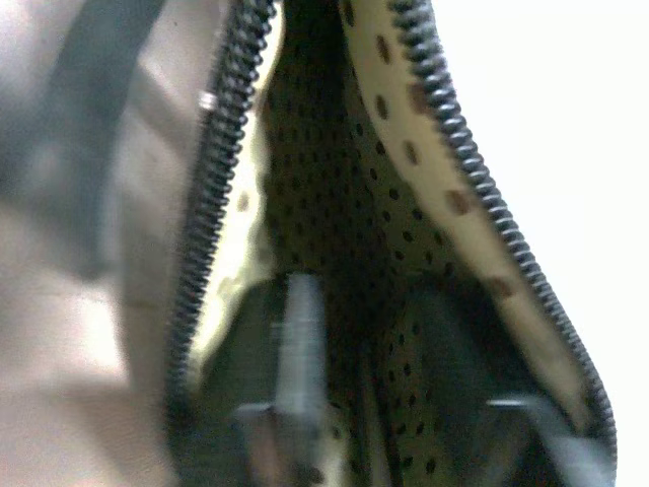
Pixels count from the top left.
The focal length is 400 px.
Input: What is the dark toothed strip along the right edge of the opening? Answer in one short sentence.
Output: It is one side of a zipper.
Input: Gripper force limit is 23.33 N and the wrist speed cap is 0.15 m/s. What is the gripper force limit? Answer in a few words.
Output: 23.33 N
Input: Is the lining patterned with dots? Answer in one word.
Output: Yes
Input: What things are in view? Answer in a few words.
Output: Open zippered pouch, dark gripper fingers
Input: please estimate depth for the zipper seen at x=208, y=204
Output: 0.059m
